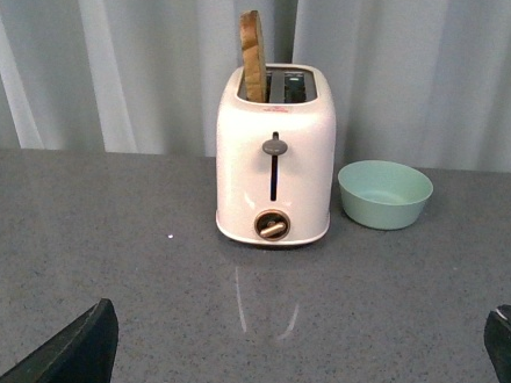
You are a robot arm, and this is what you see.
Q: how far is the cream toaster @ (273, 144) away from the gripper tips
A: Around 0.352 m.
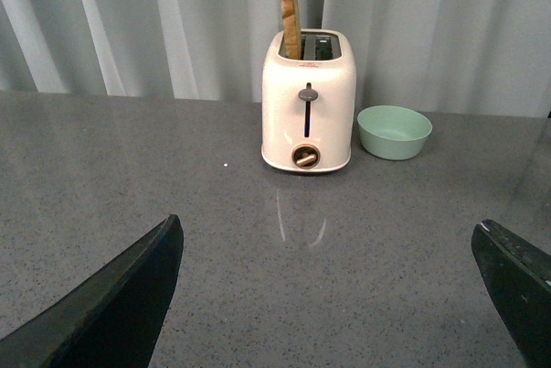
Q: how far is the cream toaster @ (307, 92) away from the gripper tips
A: Around 0.357 m.
